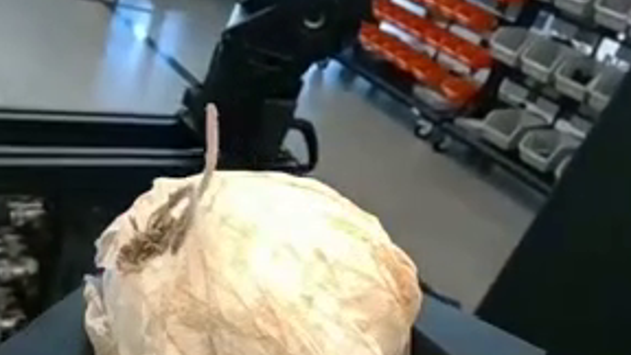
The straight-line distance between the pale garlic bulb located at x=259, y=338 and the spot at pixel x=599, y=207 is 1.79 m.
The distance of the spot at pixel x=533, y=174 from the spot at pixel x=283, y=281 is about 3.31 m.
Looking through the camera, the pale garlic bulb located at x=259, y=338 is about 0.08 m away.
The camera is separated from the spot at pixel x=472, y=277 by 2.43 m.
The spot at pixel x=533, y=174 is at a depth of 3.27 m.
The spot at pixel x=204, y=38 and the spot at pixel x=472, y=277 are 1.85 m apart.
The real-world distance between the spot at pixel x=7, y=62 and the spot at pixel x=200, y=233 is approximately 2.76 m.
